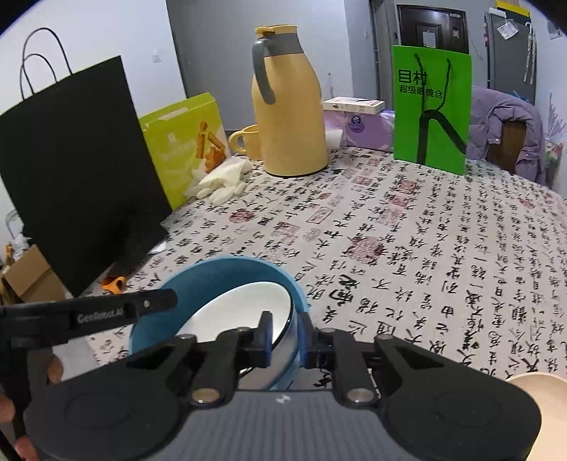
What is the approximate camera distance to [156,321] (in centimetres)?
22.1

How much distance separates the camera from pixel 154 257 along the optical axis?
394mm

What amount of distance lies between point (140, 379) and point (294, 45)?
21.54 inches

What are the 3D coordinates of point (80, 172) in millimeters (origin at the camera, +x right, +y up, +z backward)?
(-316, 129, -302)

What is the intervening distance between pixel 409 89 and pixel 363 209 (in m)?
0.32

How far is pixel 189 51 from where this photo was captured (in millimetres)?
2928

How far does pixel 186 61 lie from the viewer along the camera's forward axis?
121.18 inches

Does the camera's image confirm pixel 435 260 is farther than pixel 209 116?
No

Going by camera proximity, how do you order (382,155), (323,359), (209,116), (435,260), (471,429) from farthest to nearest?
1. (382,155)
2. (209,116)
3. (435,260)
4. (323,359)
5. (471,429)

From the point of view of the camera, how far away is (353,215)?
40.4 centimetres

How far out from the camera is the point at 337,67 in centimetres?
223.2

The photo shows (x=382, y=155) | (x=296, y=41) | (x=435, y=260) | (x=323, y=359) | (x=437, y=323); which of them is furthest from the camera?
(x=382, y=155)

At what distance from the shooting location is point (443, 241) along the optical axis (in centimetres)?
32.9

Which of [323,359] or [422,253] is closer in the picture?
[323,359]

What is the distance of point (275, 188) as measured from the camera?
0.50m

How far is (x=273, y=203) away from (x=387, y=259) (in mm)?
230

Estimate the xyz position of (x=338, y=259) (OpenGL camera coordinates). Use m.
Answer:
(0.070, -0.004, -0.335)

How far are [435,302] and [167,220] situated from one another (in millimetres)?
472

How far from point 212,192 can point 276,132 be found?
179mm

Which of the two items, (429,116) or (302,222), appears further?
(429,116)

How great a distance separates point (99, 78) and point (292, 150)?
0.39 meters

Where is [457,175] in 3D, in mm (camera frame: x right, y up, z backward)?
(385, 180, -475)

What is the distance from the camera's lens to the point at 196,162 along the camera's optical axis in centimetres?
52.0
